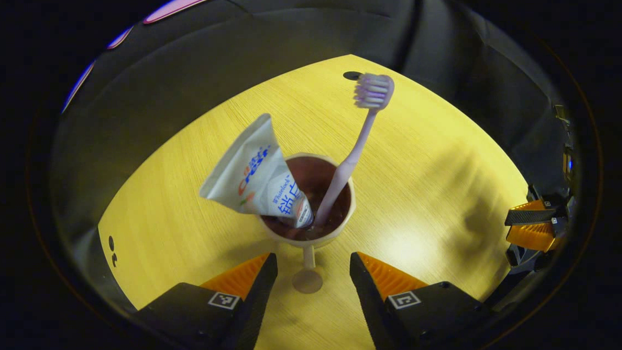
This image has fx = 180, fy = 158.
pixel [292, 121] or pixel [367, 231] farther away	pixel [292, 121]
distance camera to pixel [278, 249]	19.0 cm
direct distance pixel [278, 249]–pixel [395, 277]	14.3 cm
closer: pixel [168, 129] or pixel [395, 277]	pixel [395, 277]
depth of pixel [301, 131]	27.7 cm
